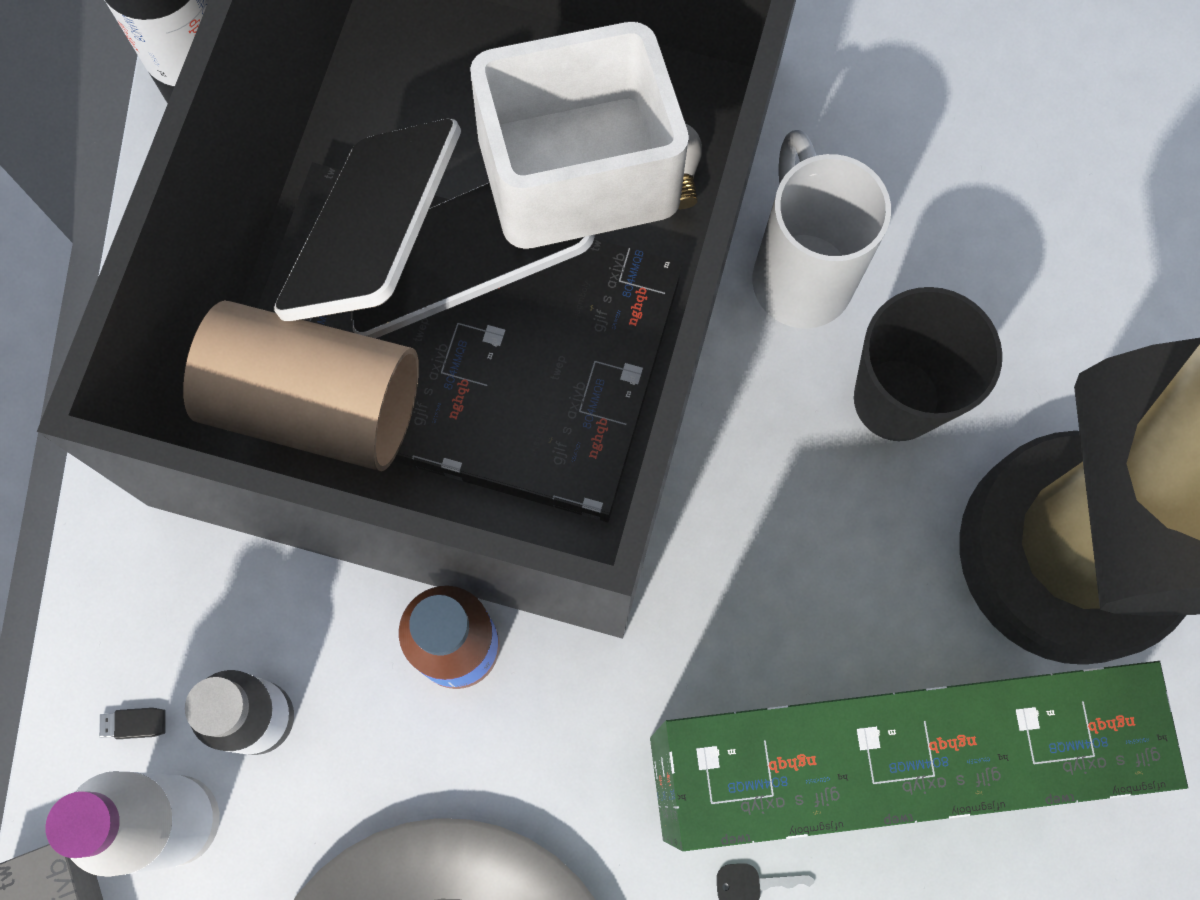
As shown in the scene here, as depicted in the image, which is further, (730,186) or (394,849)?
(394,849)

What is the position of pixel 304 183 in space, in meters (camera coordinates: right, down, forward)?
(-0.186, -0.167, 0.845)

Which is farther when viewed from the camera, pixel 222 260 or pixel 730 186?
pixel 222 260

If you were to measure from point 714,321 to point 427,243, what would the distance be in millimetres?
187

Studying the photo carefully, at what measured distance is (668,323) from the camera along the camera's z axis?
2.783 feet

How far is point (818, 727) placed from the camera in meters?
0.618

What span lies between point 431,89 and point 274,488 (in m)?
0.355

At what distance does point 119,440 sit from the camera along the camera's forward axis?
2.146 ft

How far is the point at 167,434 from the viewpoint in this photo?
0.788 m

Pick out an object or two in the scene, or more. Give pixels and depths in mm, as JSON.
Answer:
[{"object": "box", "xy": [915, 756], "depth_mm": 615}, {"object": "mug", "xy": [301, 384], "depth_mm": 702}]

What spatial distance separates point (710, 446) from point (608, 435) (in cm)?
6.9

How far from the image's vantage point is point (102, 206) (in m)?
1.599

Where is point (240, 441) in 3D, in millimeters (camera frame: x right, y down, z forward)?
(-221, -5, 827)

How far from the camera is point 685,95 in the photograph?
2.916ft

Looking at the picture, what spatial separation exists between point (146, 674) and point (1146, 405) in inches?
22.37

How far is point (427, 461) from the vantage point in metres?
0.801

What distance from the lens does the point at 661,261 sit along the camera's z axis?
83.4 cm

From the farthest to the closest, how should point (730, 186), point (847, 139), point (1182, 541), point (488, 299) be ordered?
point (847, 139)
point (488, 299)
point (730, 186)
point (1182, 541)
